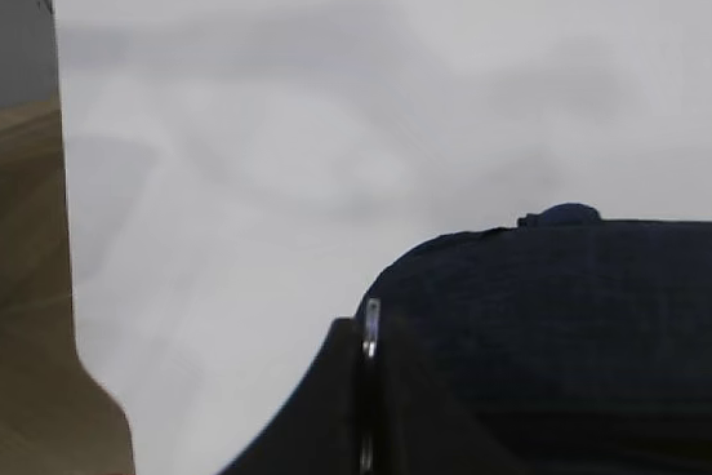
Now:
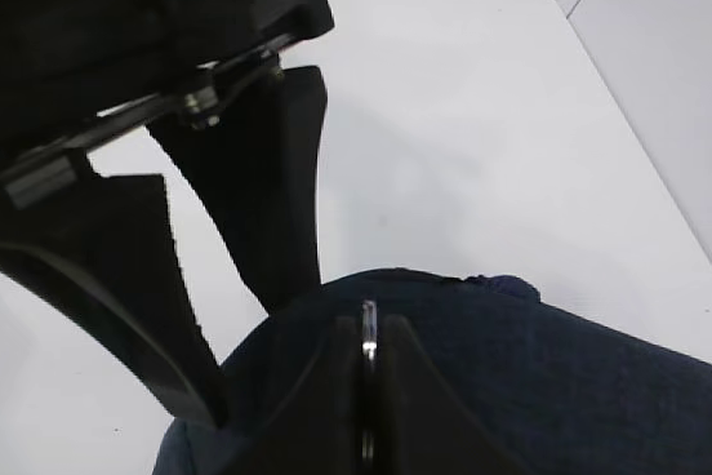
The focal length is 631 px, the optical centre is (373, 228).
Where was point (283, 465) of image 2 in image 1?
on the gripper
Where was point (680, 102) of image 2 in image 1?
out of view
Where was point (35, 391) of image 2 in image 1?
[221, 415]
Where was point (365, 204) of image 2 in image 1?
[488, 167]
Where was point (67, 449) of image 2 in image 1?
hidden
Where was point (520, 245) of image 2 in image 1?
[671, 167]
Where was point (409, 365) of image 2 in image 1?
on the gripper
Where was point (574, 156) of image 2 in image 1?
[710, 57]
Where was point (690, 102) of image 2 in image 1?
out of view
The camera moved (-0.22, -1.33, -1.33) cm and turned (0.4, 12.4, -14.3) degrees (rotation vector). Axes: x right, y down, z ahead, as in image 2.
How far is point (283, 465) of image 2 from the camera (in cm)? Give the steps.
Same point in image 1: it moves with the camera, so can't triangulate
Depth by eye ≈ 7.4 cm
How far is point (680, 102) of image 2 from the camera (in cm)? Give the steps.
Same point in image 1: out of view, so can't triangulate
Depth by eye ≈ 63.7 cm
